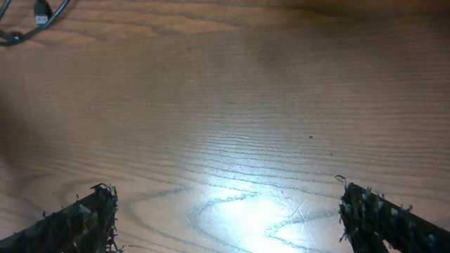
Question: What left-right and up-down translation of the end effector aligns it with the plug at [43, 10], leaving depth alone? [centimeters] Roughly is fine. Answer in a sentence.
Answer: You'd go 23 centimetres left and 9 centimetres up.

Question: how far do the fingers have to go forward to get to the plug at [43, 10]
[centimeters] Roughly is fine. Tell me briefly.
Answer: Approx. 25 centimetres.

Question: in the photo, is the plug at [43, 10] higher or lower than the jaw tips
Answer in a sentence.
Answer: In the photo, the plug at [43, 10] appears higher than the jaw tips.

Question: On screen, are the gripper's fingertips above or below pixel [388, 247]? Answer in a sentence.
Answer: The gripper's fingertips appear above pixel [388, 247] in the 2D image.

